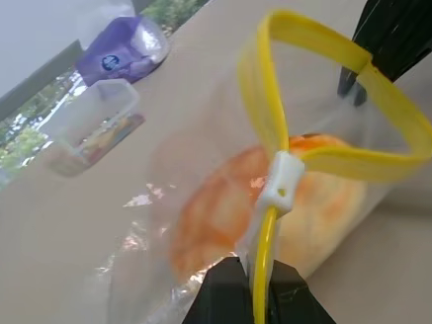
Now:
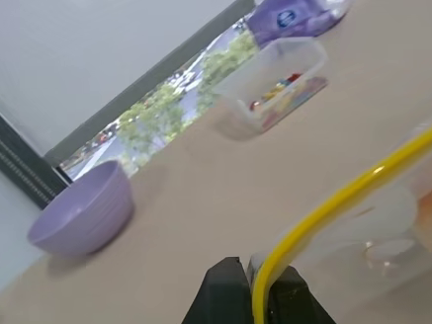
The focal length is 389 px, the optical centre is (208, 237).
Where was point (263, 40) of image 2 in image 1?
[91, 81]
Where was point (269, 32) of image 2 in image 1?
[97, 74]
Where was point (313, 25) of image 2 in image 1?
[136, 68]
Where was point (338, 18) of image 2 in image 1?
[158, 63]
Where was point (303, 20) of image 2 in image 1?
[127, 64]
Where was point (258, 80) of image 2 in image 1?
[85, 119]
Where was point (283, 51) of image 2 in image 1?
[104, 92]
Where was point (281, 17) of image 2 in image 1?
[105, 61]
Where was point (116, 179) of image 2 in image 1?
out of view
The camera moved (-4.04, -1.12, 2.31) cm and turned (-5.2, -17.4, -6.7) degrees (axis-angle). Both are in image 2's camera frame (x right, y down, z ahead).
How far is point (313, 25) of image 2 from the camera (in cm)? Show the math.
Match in image 1: (136, 68)
Lens distortion: too large to triangulate
Estimated depth ≈ 46.7 cm
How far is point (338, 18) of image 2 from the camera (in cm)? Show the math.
Match in image 1: (158, 63)
Lens distortion: too large to triangulate
Estimated depth ≈ 45.4 cm
